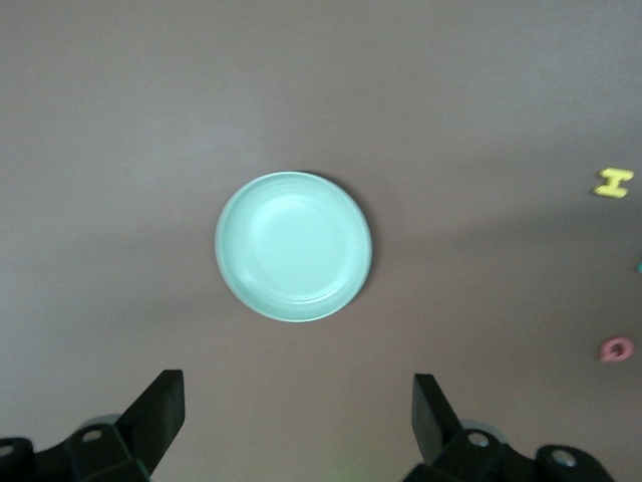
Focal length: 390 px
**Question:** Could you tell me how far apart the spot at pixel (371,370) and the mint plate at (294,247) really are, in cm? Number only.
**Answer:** 20.9

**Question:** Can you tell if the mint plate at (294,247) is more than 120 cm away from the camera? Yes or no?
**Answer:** no

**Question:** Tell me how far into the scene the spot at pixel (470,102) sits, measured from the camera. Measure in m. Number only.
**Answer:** 0.456

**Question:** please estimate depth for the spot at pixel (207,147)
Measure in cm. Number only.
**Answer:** 50.5

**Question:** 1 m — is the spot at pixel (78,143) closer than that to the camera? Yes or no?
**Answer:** yes

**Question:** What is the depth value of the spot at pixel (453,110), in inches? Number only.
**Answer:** 18.1

